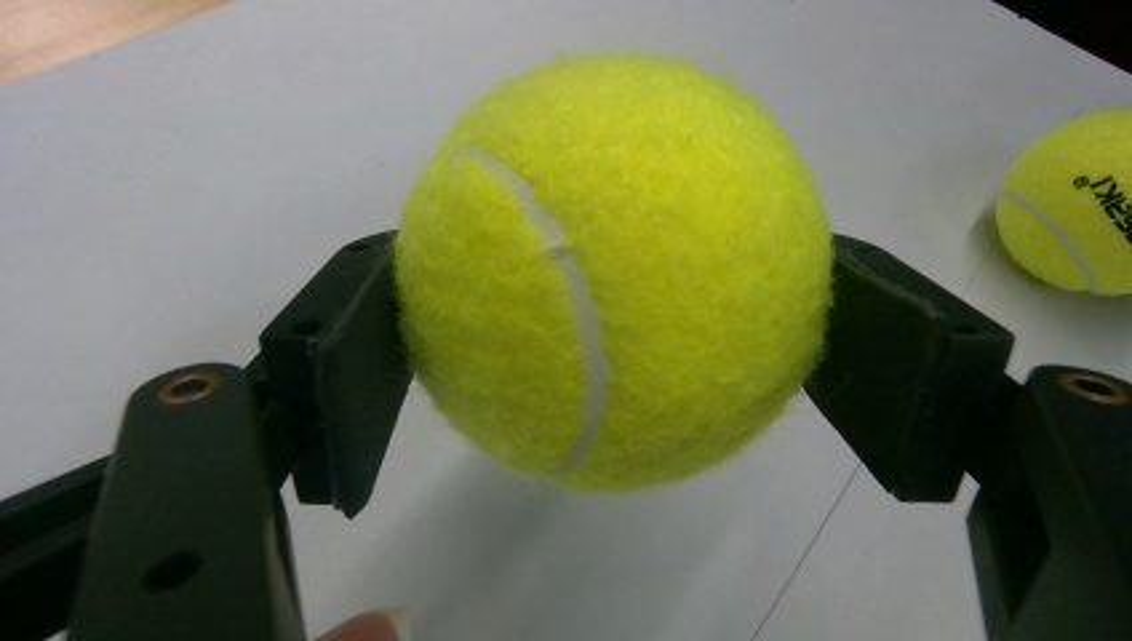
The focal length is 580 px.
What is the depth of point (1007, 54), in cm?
32.1
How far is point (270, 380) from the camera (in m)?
0.077
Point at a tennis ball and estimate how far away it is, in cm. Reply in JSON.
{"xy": [615, 247], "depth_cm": 7.6}
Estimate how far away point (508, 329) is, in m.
0.082
